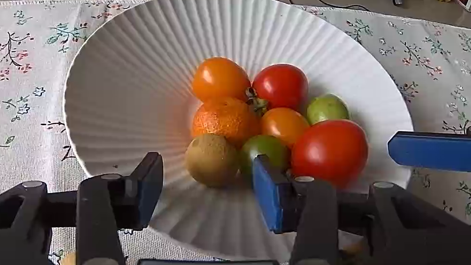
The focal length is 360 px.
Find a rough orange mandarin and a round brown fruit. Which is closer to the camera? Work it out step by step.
Rough orange mandarin: pixel (225, 119), depth: about 19.0 cm
Round brown fruit: pixel (210, 160), depth: about 17.0 cm
Depths: 17.0 < 19.0
Answer: round brown fruit
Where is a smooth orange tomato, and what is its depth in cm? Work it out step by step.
Pixel: (219, 78)
Opposite edges: (192, 79), (248, 79)
Span in pixels = 248 - 192 = 56 px
Actual span: about 3.5 cm
Depth = focal length * actual span / span in pixels = 360 * 3.5 / 56 = 22.5 cm
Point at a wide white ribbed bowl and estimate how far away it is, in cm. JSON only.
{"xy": [132, 87], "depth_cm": 21.8}
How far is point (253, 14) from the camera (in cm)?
27.7
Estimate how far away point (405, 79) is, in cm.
31.1
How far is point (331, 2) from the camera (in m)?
1.123
